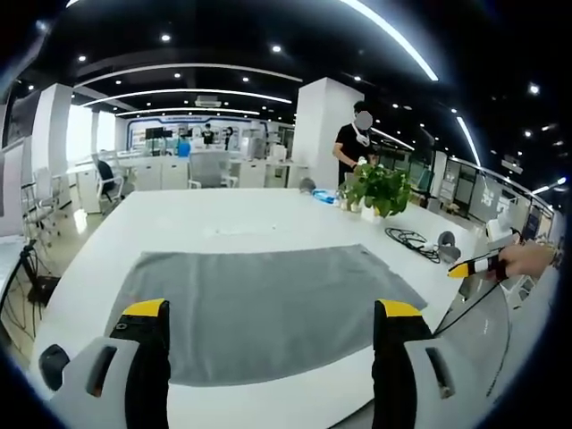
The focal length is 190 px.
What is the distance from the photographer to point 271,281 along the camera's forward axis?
0.413 m

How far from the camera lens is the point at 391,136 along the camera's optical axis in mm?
4626

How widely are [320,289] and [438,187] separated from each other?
559.7 cm

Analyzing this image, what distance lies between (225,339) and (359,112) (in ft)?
6.693

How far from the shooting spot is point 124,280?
309 mm

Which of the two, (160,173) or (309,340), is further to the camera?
(160,173)

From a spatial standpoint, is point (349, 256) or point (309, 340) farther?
point (349, 256)

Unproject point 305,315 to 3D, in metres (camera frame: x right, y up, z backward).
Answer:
(0.048, -0.191, -0.328)

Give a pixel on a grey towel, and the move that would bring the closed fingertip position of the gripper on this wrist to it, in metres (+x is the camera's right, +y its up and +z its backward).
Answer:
(268, 308), offset (-0.020, -0.127, -0.212)

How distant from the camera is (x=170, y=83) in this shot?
3644 millimetres

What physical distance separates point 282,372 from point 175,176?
303.0 centimetres

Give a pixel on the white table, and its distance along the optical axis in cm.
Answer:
[241,219], 72.4 cm

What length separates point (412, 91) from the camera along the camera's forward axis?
2559 mm

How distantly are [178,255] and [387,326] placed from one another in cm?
50.3

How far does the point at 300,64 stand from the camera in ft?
9.780

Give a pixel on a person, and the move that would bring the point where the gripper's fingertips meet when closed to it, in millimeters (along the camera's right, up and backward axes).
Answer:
(356, 143), offset (738, 765, -1509)

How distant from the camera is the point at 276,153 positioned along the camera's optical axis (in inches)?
136.28

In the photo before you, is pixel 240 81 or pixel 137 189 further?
pixel 240 81

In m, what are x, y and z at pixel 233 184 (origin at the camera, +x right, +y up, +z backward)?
(-0.661, 0.459, -2.594)

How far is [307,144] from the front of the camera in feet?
11.384
